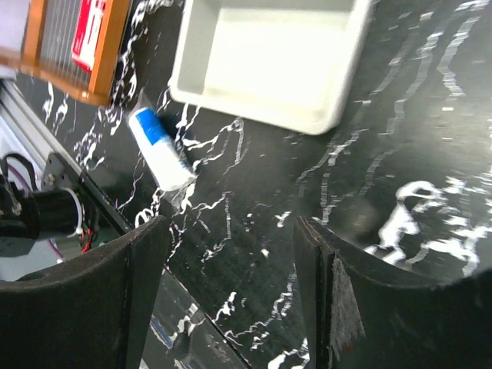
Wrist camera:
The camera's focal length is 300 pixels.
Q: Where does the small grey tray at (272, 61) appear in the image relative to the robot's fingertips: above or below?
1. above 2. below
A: 1
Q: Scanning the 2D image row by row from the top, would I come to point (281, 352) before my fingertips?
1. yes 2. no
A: 2
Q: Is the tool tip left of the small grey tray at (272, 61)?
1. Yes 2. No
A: 1
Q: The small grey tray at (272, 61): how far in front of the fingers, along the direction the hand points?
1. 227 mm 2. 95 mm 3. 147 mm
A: 3
